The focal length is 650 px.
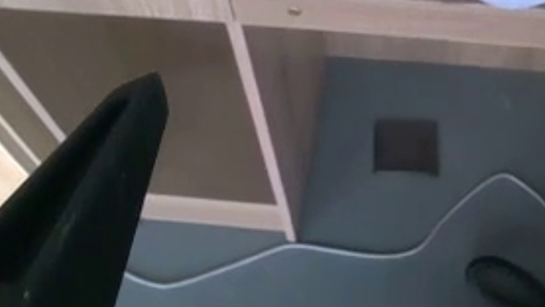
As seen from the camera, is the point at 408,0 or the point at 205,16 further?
the point at 205,16

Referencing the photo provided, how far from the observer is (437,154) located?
1120 mm

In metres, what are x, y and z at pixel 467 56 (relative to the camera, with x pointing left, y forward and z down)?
(-0.363, 1.172, -0.180)

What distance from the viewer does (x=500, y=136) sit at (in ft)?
3.675

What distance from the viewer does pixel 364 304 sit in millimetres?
1015

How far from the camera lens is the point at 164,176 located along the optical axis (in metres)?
1.042

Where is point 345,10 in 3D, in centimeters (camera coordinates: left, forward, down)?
(-6.3, 55.4, -12.3)

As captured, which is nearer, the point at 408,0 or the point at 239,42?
the point at 408,0

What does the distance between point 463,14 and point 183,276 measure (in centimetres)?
70.1

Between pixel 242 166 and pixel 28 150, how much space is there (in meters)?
0.303

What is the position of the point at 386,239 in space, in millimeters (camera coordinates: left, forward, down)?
(-187, 1060, 143)

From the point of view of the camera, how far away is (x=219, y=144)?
1045 mm

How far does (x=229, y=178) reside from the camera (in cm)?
101.9

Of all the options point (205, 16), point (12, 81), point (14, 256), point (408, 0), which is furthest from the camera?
point (12, 81)

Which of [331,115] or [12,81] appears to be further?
[331,115]

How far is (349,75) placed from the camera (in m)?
1.218

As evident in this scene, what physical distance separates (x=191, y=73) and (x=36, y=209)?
102.7cm

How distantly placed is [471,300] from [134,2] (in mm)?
693

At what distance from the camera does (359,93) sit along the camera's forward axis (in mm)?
1200

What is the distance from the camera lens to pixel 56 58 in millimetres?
830

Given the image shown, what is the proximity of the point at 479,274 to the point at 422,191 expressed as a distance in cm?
17.0

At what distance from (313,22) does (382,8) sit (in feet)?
0.216

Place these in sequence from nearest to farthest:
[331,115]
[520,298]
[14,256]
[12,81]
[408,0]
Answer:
[14,256] < [408,0] < [12,81] < [520,298] < [331,115]
